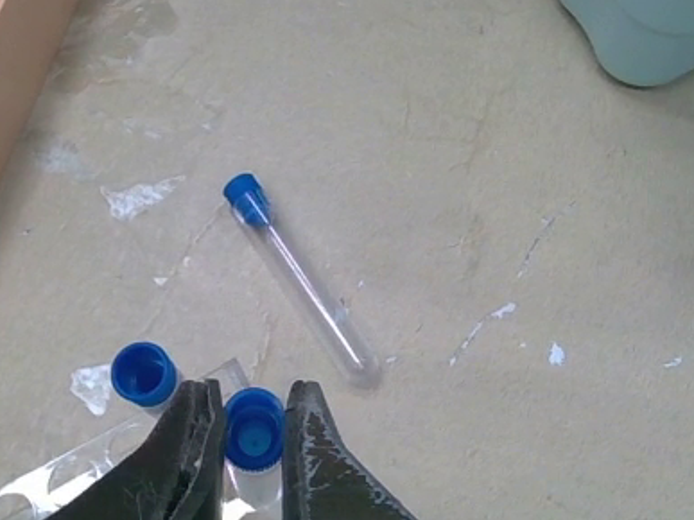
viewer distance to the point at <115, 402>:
25 cm
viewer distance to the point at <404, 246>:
27 cm
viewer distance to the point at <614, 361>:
25 cm
